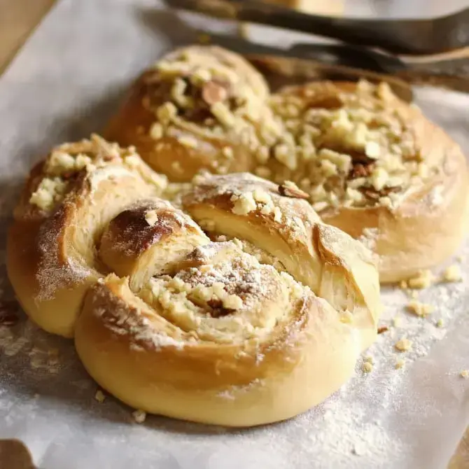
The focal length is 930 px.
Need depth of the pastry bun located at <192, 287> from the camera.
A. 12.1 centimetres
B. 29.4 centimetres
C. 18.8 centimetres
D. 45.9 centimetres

B. 29.4 centimetres

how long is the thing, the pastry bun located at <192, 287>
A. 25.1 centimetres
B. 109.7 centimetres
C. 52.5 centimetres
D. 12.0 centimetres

D. 12.0 centimetres

